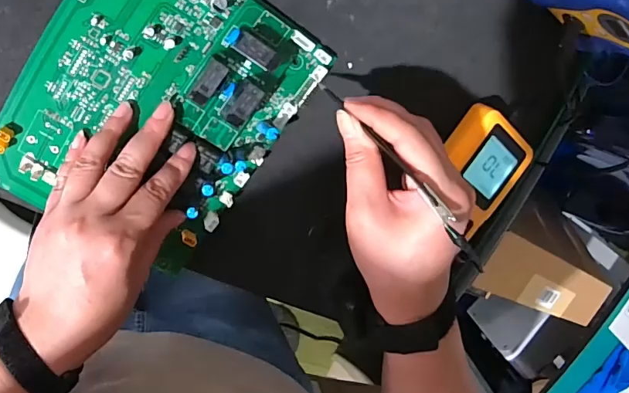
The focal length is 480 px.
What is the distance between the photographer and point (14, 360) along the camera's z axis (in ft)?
0.732

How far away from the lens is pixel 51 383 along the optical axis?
0.780 feet

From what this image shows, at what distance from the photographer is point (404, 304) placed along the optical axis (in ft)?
0.879

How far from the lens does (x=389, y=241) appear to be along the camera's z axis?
0.852 ft

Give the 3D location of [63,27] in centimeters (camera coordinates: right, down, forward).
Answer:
(-15.3, -11.0, 25.5)

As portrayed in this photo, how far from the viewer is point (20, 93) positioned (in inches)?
10.26

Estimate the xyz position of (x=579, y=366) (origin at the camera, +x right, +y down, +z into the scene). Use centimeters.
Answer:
(53.0, 31.2, 77.9)

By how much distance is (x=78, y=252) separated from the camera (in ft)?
0.780

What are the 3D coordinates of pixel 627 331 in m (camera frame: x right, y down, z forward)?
(0.584, 0.227, 0.706)

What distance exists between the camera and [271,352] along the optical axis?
460 millimetres

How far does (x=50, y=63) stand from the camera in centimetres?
26.1

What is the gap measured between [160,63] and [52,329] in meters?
0.178

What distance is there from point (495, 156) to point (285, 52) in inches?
7.23

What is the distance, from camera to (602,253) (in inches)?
33.40
